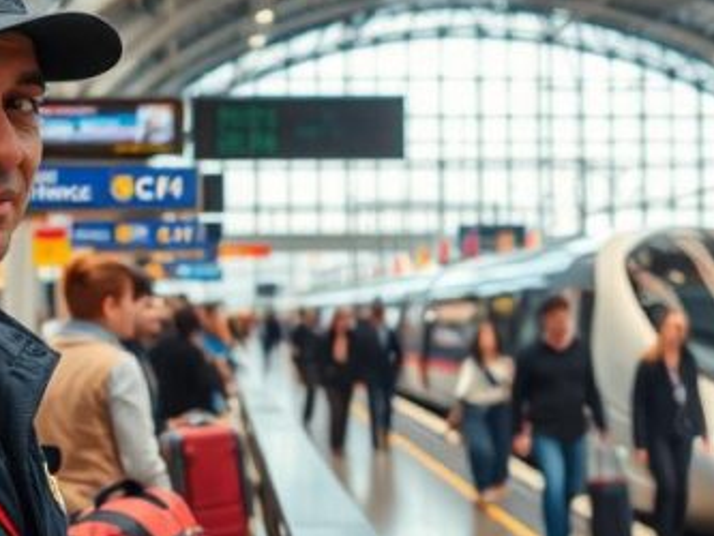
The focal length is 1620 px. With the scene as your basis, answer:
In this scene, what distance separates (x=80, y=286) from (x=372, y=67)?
2015 inches

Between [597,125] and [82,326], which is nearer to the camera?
[82,326]

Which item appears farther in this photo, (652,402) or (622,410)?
(622,410)

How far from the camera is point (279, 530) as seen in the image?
8256 millimetres

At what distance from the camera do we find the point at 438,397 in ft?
80.3

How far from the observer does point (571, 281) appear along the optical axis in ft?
41.3

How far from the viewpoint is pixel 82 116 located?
1572 cm

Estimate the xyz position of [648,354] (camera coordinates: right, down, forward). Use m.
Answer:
(1.68, 0.50, 9.27)

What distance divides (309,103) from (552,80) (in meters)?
36.0

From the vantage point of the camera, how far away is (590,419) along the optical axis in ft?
31.2

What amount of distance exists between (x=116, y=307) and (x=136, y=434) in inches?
37.9

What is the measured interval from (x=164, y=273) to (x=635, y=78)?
72.5ft

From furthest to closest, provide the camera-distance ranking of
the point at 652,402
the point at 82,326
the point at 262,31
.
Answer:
1. the point at 262,31
2. the point at 652,402
3. the point at 82,326

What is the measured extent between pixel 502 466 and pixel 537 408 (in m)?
2.80

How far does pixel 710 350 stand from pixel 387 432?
5.99 m

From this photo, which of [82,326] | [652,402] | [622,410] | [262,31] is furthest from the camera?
[262,31]

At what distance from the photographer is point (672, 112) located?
190ft

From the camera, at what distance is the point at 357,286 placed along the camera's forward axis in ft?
135

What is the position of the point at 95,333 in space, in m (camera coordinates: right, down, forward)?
(-0.87, 0.22, 5.38)

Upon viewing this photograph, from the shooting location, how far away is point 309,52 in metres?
55.9

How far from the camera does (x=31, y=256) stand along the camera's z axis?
22412 mm

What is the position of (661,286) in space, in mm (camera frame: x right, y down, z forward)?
(2186, 134, 11576)

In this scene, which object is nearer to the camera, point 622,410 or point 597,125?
point 622,410
